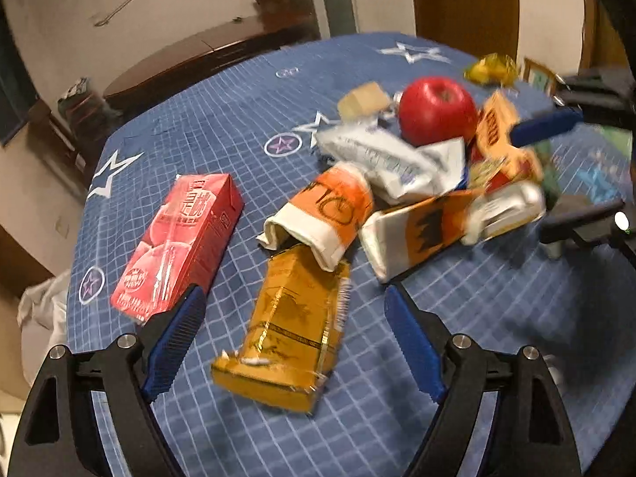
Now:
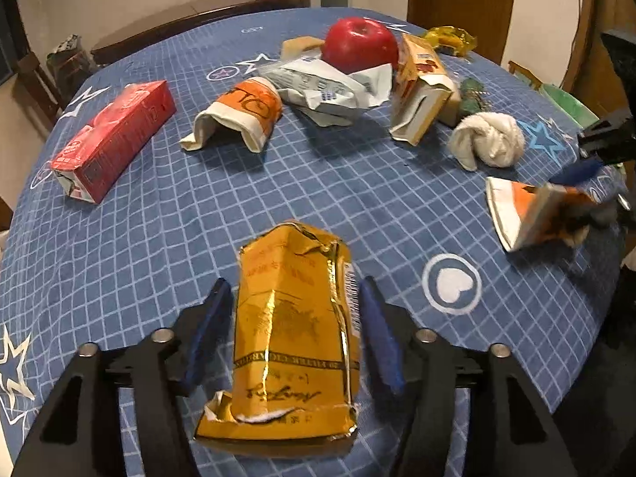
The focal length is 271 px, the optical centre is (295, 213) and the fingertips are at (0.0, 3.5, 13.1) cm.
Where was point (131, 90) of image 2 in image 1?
[186, 186]
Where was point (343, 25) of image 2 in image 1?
[422, 90]
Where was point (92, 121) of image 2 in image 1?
[147, 235]
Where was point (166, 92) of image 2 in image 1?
[232, 189]
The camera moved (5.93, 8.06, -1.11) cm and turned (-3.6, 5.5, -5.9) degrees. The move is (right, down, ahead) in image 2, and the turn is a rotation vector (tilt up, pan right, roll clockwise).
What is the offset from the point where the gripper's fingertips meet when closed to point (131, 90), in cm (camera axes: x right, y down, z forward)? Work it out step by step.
Match in image 1: (186, 186)
Lens distortion: too large to triangulate
Estimated depth ≈ 22.6 cm
Right of the camera ≈ -17.3 cm
Down from the camera ≈ -13.0 cm
Offset = (right, down, depth) - fingertips = (-17.3, -13.0, 22.6) - (0.0, 3.5, 13.1) = (-17.3, -16.5, 9.5) cm
If I closed now, would that point be between the fingertips? no
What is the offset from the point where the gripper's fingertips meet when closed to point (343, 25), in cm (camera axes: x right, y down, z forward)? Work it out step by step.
Match in image 1: (422, 90)
Lens distortion: too large to triangulate
Estimated depth ≈ 22.3 cm
Right of the camera ≈ 4.9 cm
Down from the camera ≈ -19.0 cm
Offset = (right, down, depth) - fingertips = (4.9, -19.0, 22.3) - (0.0, 3.5, 13.1) = (4.9, -22.5, 9.2) cm
If I closed now, would that point be between the fingertips? no
